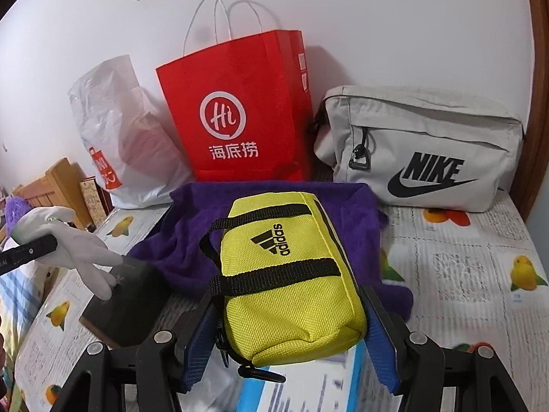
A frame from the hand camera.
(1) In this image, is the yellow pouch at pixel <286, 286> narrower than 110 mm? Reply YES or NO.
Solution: YES.
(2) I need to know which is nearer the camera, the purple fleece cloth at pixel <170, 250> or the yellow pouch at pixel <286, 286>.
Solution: The yellow pouch.
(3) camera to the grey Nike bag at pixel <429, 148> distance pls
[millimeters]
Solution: 291 mm.
